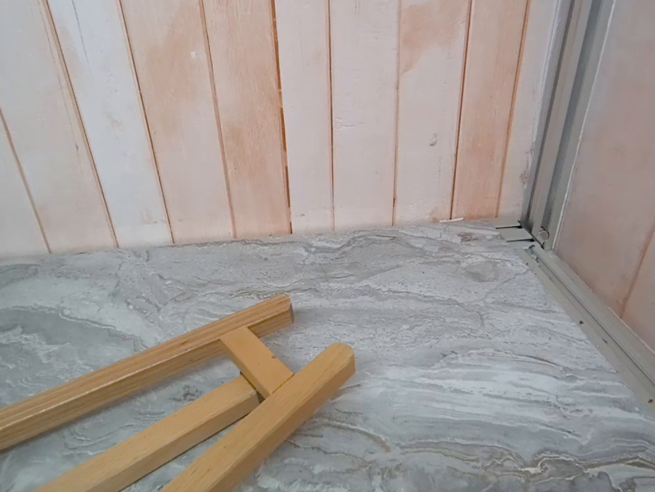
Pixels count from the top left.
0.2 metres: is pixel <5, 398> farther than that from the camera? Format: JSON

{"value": true}

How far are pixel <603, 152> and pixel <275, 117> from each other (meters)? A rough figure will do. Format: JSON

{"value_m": 0.32}

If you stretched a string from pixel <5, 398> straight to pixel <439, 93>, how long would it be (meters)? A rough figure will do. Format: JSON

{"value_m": 0.45}

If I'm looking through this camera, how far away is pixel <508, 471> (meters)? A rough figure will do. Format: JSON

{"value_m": 0.23}

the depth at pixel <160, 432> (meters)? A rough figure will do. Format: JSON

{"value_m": 0.25}

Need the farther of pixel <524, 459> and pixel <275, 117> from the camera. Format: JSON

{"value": "pixel <275, 117>"}

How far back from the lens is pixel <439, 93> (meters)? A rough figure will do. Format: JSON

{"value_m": 0.47}

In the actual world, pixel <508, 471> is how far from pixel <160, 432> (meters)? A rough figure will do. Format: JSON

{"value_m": 0.20}

